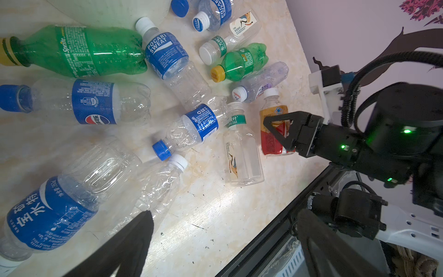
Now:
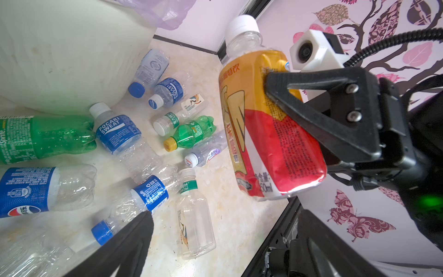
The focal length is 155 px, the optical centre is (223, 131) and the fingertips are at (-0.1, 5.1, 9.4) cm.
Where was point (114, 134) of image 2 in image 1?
[163, 54]
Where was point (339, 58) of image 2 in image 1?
out of view
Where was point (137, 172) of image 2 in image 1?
[187, 98]
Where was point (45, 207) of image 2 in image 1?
[112, 118]
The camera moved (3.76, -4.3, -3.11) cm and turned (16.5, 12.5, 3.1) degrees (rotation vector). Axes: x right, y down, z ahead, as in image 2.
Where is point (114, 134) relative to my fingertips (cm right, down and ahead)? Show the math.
Same point in image 1: (163, 54)
Lens distortion: small, but non-square pixels can throw off triangulation
Depth ≈ 27.6 cm
Right of the camera = (x − centre x) × depth / focal length = (114 − 223) × 27.6 / 155 = -19.4 cm
Down from the camera = (y − centre y) × depth / focal length = (134 − 131) × 27.6 / 155 = 0.5 cm
From the fingertips = (right, down, depth) − fingertips = (-19.4, 0.5, 27.6) − (-0.1, 5.1, 9.4) = (-19.3, -4.6, 18.2) cm
Between the fingers? no
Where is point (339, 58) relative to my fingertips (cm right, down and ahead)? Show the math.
Same point in image 1: out of view, so can't triangulate
Depth ≈ 15.8 cm
Right of the camera ≈ 11.9 cm
Down from the camera ≈ -7.0 cm
From the fingertips = (right, down, depth) − fingertips = (11.9, -7.0, 15.8) − (-0.1, 5.1, 9.4) = (12.0, -12.1, 6.4) cm
Between the fingers? no
